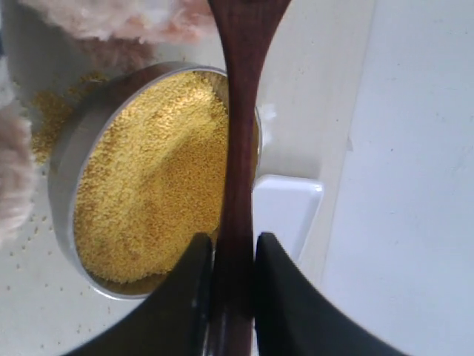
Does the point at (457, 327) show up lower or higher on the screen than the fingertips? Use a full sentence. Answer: In the photo, the point at (457, 327) appears lower than the fingertips.
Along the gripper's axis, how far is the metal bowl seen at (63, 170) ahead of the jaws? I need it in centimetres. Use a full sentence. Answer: Only counting the approach direction, the metal bowl seen at (63, 170) is forward of the fingertip plane by 5.2cm.
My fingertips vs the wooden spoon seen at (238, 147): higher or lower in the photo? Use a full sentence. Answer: In the photo, the fingertips appear lower than the wooden spoon seen at (238, 147).
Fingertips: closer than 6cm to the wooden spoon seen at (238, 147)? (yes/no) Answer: yes
